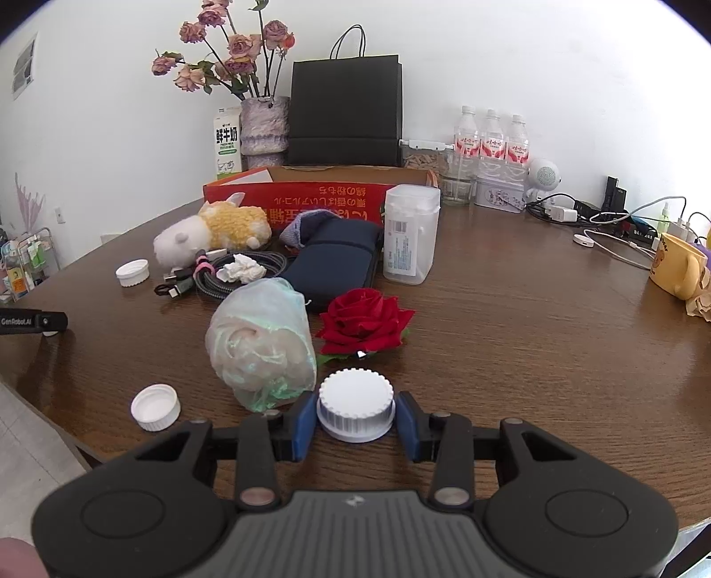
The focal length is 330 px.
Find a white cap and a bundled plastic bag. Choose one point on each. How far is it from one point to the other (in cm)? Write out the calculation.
White cap: pixel (156, 406), depth ≈ 15.6 cm
Bundled plastic bag: pixel (257, 340), depth ≈ 15.3 cm
Gap in the image plane ≈ 7.6 cm
Depth gap = 15.6 - 15.3 = 0.3 cm
Total distance = sqrt(gap in the image plane^2 + depth gap^2) = sqrt(7.6^2 + 0.3^2) = 7.6 cm
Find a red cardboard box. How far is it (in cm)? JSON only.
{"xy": [351, 191], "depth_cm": 38.8}
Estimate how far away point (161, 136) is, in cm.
82.0
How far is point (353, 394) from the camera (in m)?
0.132
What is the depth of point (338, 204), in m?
0.400
